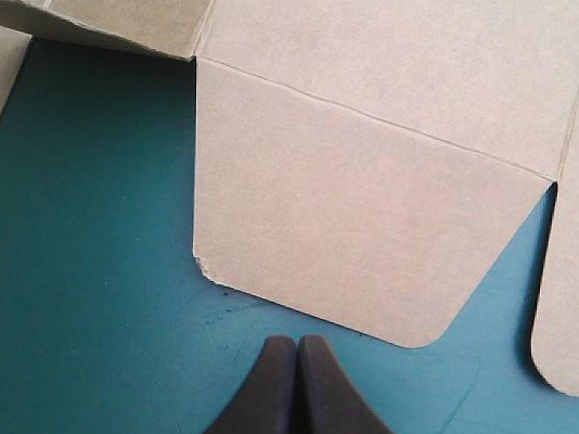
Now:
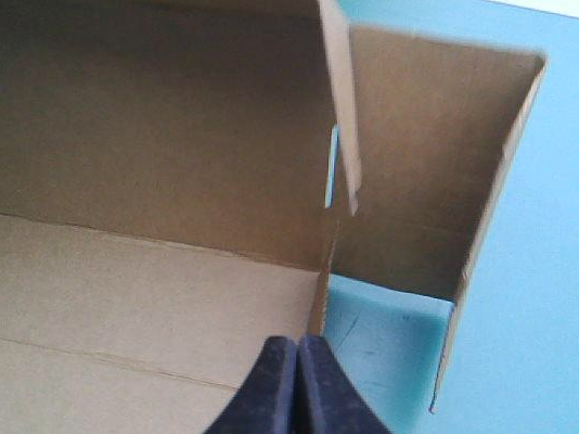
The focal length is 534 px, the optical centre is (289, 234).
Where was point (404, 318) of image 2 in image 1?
out of view
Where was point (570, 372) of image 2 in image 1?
out of view
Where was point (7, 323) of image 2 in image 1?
out of view
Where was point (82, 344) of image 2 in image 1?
out of view
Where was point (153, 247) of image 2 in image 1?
out of view
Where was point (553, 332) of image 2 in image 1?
out of view
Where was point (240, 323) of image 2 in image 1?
out of view
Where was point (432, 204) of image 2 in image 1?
out of view
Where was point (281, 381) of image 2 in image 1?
on the gripper
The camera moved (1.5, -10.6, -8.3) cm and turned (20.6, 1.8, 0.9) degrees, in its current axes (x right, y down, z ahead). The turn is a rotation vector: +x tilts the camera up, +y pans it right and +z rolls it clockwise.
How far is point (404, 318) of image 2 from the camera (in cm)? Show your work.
Same point in image 1: out of view, so can't triangulate
Depth ≈ 40.8 cm
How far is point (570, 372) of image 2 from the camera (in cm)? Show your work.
Same point in image 1: out of view, so can't triangulate
Depth ≈ 38.3 cm
